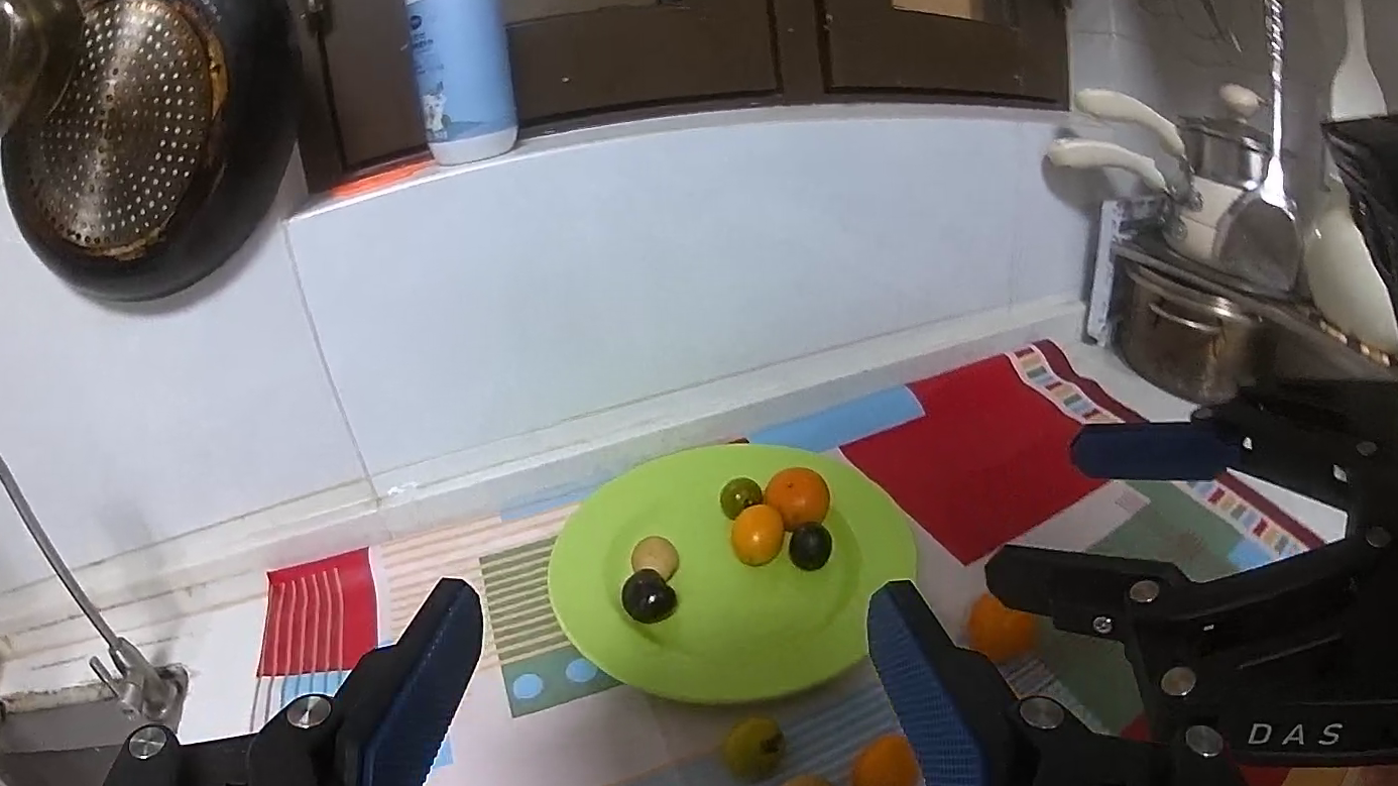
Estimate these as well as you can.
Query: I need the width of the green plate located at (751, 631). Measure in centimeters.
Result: Roughly 21.5 centimeters.
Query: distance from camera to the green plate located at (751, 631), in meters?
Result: Roughly 0.324 meters.
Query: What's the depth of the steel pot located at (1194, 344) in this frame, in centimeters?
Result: Looks like 43.1 centimeters.
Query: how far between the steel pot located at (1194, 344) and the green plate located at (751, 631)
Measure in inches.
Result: Roughly 19.7 inches in a straight line.
